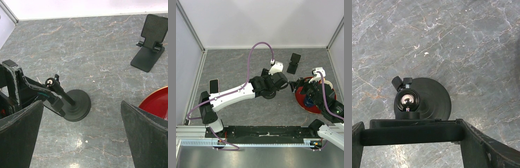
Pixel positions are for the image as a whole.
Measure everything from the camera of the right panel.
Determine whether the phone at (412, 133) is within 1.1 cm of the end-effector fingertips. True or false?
false
